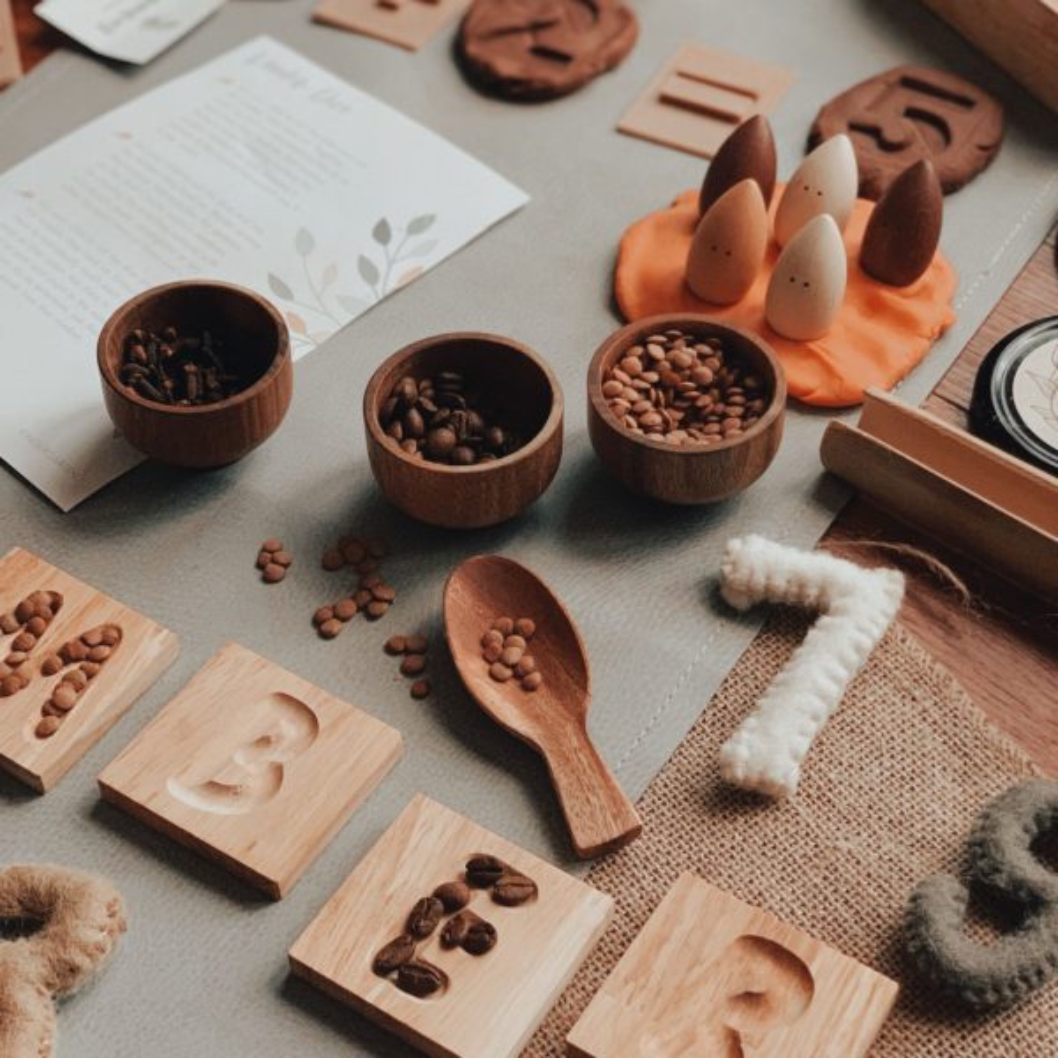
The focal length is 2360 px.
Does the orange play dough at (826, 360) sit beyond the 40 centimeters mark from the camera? yes
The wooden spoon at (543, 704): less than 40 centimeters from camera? no
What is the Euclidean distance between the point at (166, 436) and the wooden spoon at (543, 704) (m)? approx. 0.124 meters
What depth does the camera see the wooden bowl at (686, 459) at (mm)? approx. 618 millimeters
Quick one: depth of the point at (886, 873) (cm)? approx. 57.6 centimeters
